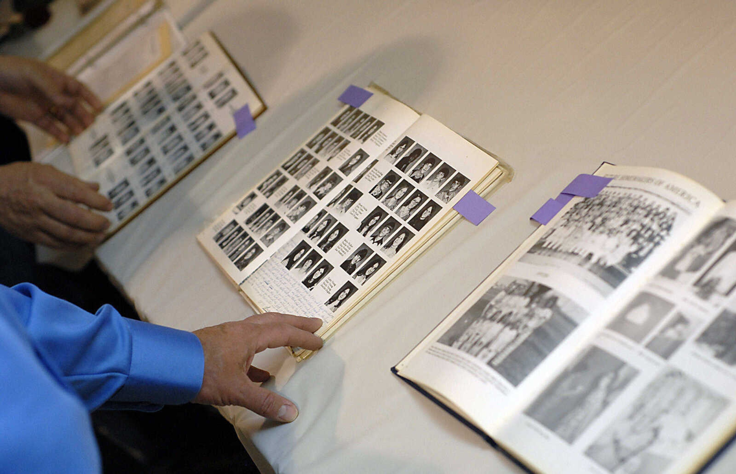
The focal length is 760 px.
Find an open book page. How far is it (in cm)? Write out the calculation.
Position in the image: (556, 293)
Edge pixels: (439, 397), (686, 178)
Size in pixels = sqrt((686 - 439)^2 + (397 - 178)^2) = 330 px
Physical size ≈ 31.4 cm
Distance = focal length * physical size / size in pixels = 760 * 31.4 / 330 = 72.3 cm
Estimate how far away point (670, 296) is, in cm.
68.6
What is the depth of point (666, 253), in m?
0.70
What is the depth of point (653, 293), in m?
0.69
